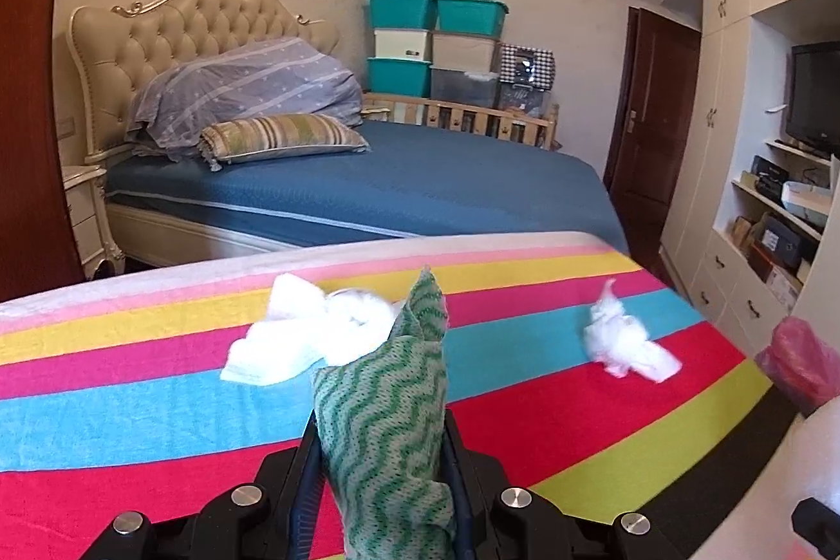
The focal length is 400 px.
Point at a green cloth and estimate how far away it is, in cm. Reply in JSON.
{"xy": [381, 404], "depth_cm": 9.6}
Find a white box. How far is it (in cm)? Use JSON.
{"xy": [396, 44], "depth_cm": 275.2}
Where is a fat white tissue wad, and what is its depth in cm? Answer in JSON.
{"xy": [617, 340], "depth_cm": 23.7}
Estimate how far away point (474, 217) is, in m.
0.873
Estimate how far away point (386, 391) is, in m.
0.099
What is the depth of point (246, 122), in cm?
114.1
